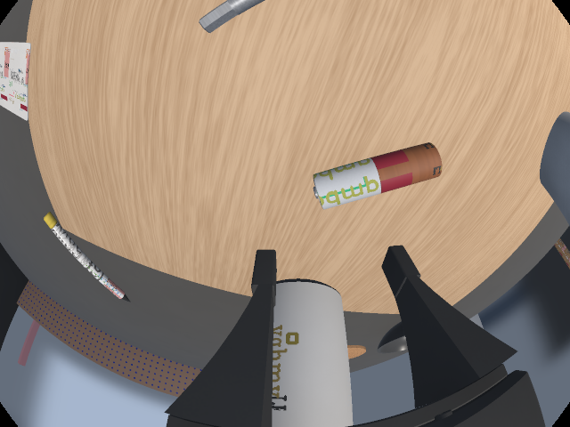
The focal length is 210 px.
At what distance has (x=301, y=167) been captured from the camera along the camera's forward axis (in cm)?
8.3

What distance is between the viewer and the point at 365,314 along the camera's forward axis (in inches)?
6.79

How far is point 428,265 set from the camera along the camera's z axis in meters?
0.12

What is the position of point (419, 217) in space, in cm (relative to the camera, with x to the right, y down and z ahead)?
(7.1, 0.2, 9.7)

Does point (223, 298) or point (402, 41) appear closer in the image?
point (402, 41)

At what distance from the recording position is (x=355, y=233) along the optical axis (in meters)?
0.10

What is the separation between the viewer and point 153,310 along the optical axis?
197 mm

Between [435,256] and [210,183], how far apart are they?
0.477ft

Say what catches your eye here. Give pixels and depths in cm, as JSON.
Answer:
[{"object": "pen", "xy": [83, 257], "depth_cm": 13.3}, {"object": "can", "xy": [310, 357], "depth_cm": 8.9}, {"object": "battery", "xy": [377, 175], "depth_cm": 6.9}]

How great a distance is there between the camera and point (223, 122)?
0.234 feet

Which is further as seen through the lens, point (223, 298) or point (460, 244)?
point (223, 298)

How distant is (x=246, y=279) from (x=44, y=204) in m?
0.20

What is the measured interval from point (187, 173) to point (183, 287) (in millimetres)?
109

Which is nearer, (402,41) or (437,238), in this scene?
(402,41)

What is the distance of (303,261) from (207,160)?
7.6 cm

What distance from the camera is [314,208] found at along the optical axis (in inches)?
3.77

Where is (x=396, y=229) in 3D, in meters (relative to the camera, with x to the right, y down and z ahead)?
(0.060, 0.008, 0.102)

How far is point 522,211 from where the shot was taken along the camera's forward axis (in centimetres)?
8.9
